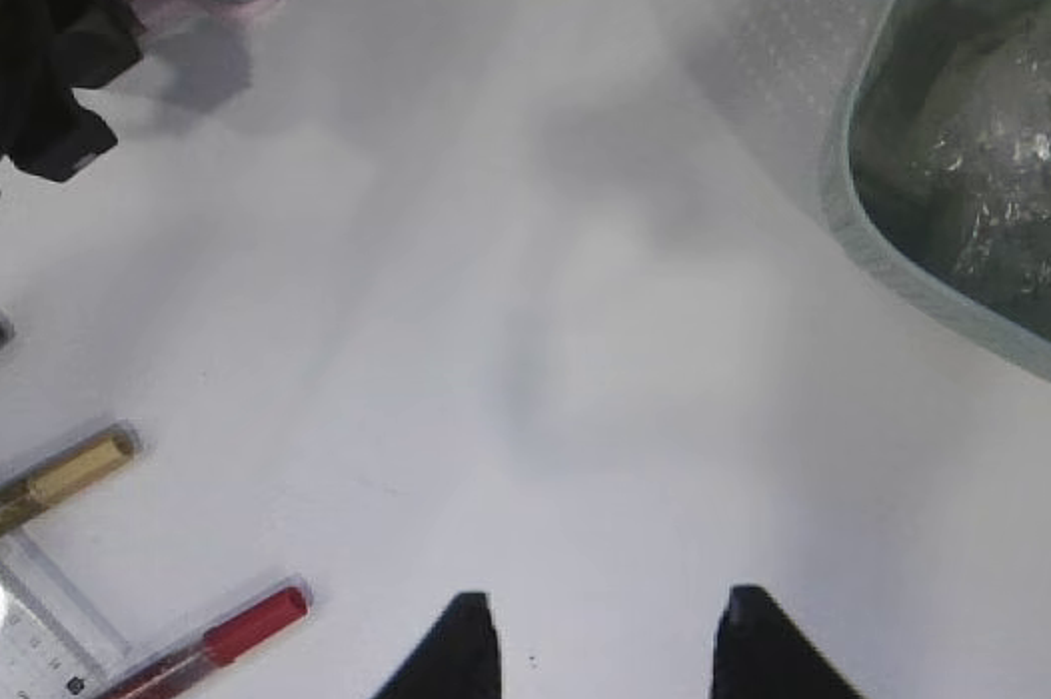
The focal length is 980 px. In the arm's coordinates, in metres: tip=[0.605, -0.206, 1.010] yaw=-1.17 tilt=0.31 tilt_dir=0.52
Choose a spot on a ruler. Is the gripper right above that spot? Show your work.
Ruler: at (16, 640)
Going straight down, the gripper lands at: (611, 410)
Gap right in the image ≈ -0.206 m
Gap up in the image ≈ -0.081 m
Image right, in the arm's axes = (cos(yaw), sin(yaw)) = (cos(-1.17), sin(-1.17)) = (0.390, -0.921)
Image up, in the arm's axes = (-sin(yaw), cos(yaw)) = (0.921, 0.390)
Move = gap right * image right + gap up * image up = -0.206 * (0.390, -0.921) + (-0.081) * (0.921, 0.390) = (-0.155, 0.158) m
New position = tip + move = (0.605, -0.206) + (-0.155, 0.158) = (0.450, -0.048) m
Length of the move = sqrt((-0.155)^2 + 0.158^2) = 0.221 m
Lined up (within 0.02 m)? 0.221 >= 0.02, so no
